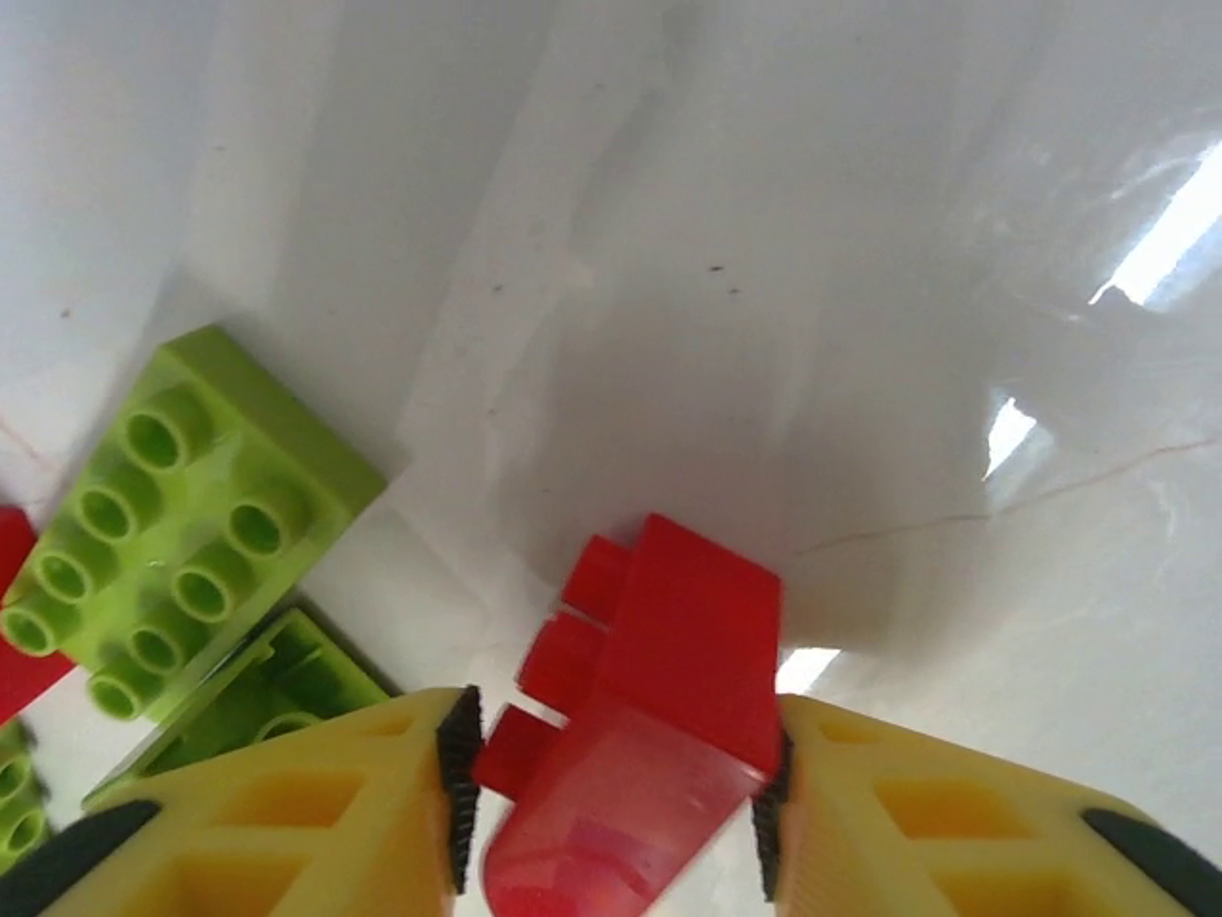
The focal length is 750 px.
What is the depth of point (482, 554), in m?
0.104
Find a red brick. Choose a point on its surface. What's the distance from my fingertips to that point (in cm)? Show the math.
Where the fingertips would meet: pixel (618, 727), depth: about 9.4 cm
Red brick: pixel (640, 717), depth: about 7.3 cm
Ahead = object depth - fingertip depth = 7.3 - 9.4 = -2.1 cm
Right of the fingertips: about 0.2 cm
Down from the fingertips: about -0.8 cm
Total distance = sqrt(ahead^2 + right^2 + down^2) = sqrt((-2.1)^2 + 0.2^2 + (-0.8)^2) = 2.3 cm
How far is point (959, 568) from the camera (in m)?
0.090
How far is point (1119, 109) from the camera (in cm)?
6.7
